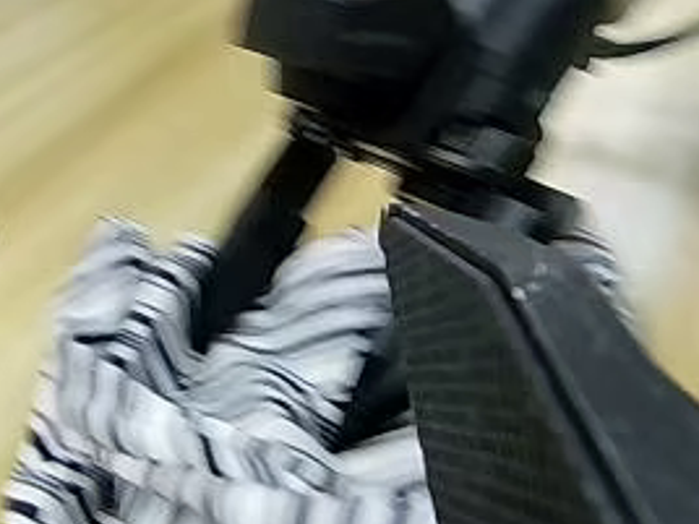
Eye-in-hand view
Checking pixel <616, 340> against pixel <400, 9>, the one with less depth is pixel <616, 340>.
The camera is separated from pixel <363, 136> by 8 inches.
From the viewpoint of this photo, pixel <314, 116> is 8 inches away.
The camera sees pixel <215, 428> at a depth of 8 inches.
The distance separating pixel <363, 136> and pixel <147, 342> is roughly 3 inches.
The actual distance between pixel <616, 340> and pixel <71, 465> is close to 6 inches.
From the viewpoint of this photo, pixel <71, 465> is 8 inches away.
